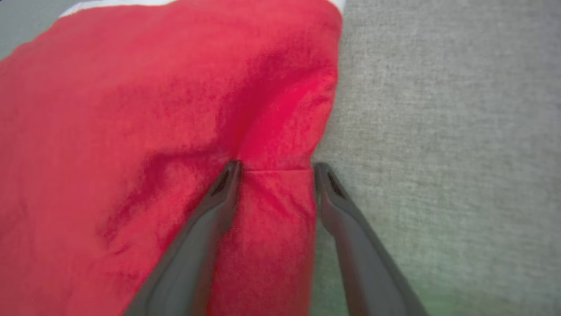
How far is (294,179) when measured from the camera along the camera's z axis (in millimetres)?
93

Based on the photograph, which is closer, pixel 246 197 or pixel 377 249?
pixel 377 249

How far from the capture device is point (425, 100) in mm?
87

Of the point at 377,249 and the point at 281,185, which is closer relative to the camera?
the point at 377,249

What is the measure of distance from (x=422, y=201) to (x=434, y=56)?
0.204ft

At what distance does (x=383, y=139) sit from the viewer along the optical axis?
0.088 meters

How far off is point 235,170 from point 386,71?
7.9 centimetres

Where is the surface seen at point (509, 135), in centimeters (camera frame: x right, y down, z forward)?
(8.7, -0.7, 7.7)

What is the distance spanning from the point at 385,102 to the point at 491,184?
1.93 inches

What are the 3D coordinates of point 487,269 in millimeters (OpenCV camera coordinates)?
(73, 41, 71)

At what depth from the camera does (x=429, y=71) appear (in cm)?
8.9

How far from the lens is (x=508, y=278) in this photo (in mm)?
69

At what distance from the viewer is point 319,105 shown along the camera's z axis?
0.094m

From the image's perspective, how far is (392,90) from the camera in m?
0.091

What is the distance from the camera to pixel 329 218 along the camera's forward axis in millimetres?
79

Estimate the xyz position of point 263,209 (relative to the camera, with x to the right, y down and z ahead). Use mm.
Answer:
(-7, 23, 92)

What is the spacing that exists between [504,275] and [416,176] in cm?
4.4

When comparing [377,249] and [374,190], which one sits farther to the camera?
[374,190]

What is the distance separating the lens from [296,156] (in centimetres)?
9.3

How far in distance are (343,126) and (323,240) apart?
4.9cm
